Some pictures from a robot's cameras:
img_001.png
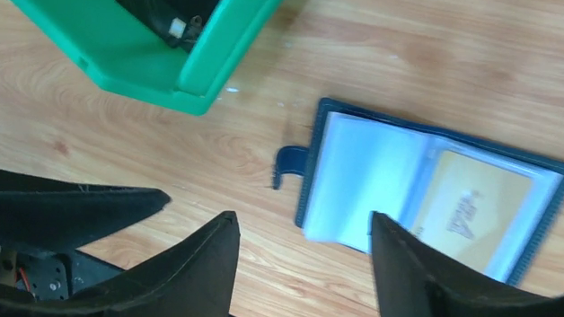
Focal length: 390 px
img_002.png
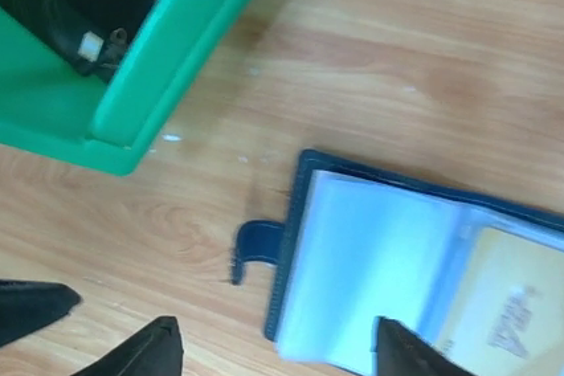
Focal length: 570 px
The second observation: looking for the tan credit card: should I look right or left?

right

